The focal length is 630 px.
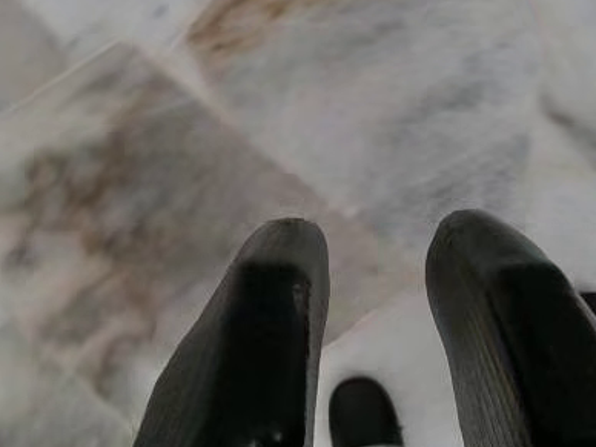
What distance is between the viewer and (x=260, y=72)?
72.6 centimetres

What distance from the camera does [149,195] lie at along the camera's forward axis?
0.723 metres

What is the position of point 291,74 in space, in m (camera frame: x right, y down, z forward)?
(-0.007, -0.173, 0.722)

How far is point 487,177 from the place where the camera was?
686 millimetres

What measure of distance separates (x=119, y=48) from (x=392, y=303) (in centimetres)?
44.2

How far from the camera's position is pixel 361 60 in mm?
715

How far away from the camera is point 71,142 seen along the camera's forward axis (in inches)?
29.28

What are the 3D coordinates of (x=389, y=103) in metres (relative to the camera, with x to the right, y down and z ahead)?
(0.105, -0.136, 0.706)

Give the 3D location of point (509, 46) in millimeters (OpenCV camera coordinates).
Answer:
(245, -204, 700)

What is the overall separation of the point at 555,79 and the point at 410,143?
182 mm

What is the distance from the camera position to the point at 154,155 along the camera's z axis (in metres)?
0.728

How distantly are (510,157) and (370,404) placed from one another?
31.1 centimetres

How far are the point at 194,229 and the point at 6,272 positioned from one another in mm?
220

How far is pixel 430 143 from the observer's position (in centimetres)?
69.6

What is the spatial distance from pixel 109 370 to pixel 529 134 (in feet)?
1.759

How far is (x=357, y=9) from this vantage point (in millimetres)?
723

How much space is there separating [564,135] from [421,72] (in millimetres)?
176

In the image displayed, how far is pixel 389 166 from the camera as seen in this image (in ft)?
2.291
